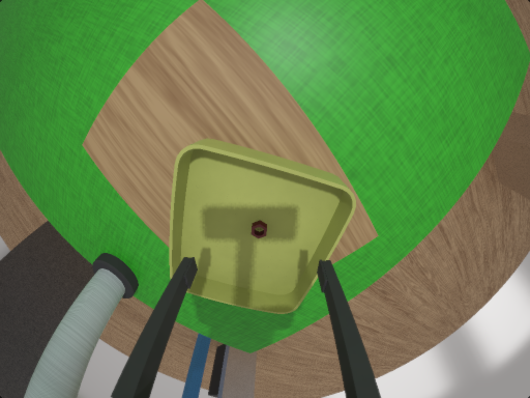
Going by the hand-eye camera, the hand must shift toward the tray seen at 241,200 up.
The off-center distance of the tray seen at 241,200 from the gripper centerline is 0.019 metres to the left.
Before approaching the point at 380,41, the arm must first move 0.118 metres to the right and 0.191 metres up.
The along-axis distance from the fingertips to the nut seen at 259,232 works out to 0.070 metres.
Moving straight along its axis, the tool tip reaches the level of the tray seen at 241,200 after 0.073 metres.
